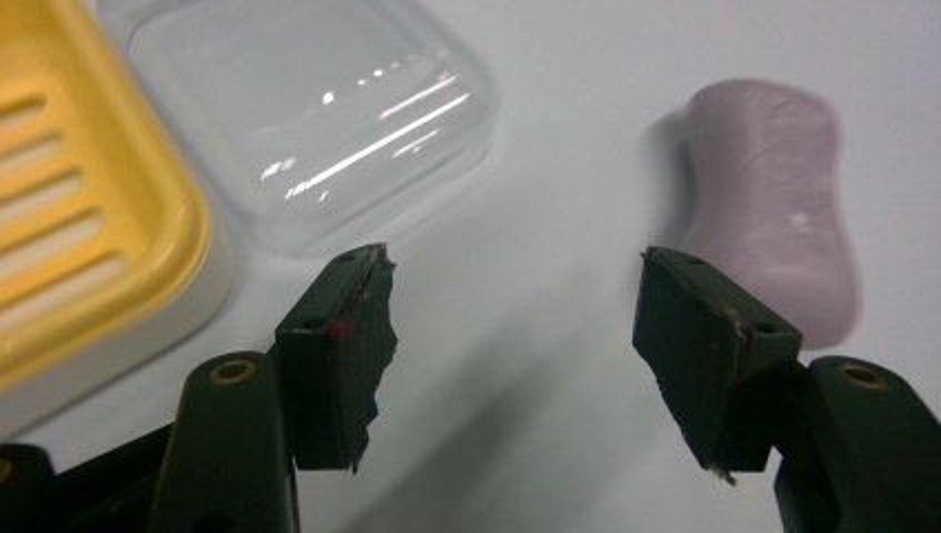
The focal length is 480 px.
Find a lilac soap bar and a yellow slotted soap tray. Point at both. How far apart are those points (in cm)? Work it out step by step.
Lilac soap bar: pixel (766, 234), depth ≈ 12.7 cm
Yellow slotted soap tray: pixel (105, 232), depth ≈ 13.8 cm
Offset across the image ≈ 18.4 cm
Depth offset = 13.8 - 12.7 = 1.1 cm
Straight-line distance = √(offset across the image² + depth offset²) = √(18.4² + 1.1²) = 18.4 cm
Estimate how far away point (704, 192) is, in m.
0.14
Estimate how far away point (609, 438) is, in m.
0.13
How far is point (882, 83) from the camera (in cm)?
20.6
